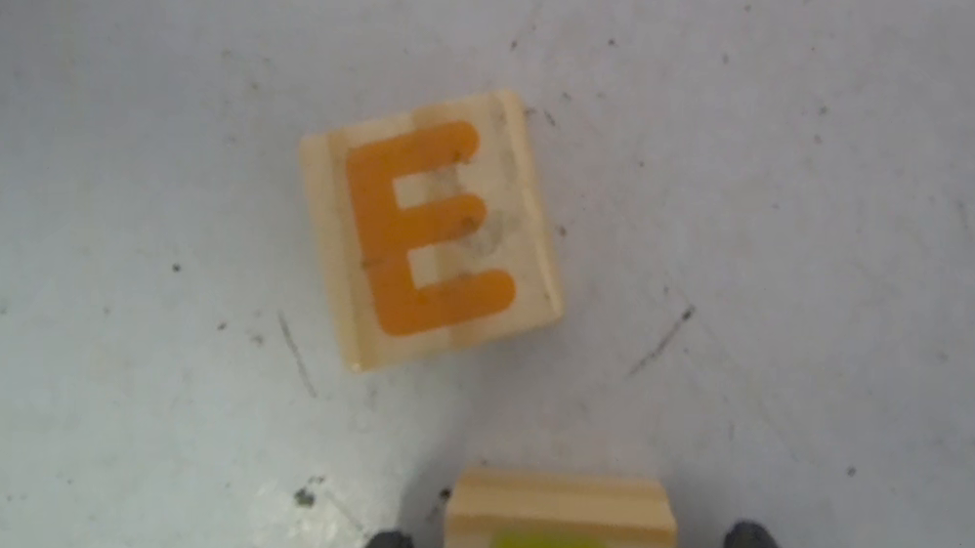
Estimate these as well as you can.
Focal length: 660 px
What's the grasp width for the block near (441, 274)?
1. 4.8 centimeters 2. 2.9 centimeters
2
What's the depth to the block near (441, 274)?
1. 5.4 centimeters 2. 8.5 centimeters
2
